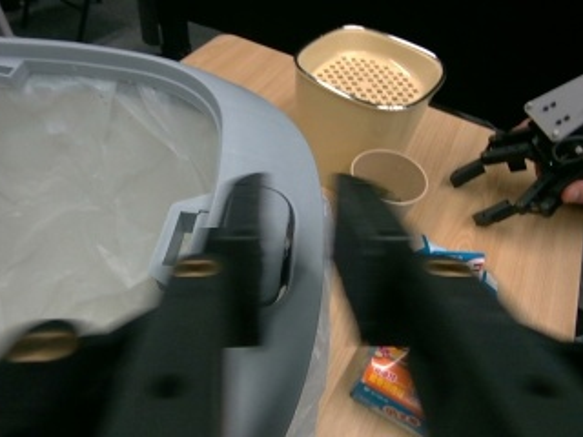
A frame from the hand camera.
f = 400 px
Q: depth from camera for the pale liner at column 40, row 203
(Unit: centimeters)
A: ~23.1cm
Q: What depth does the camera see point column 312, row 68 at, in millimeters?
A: ~446mm
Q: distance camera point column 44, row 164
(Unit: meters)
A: ~0.213m
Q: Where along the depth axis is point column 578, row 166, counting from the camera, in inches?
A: ~16.2in
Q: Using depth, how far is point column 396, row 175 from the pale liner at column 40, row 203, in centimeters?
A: ~32.0cm
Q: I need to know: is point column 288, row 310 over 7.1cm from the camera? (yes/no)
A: yes
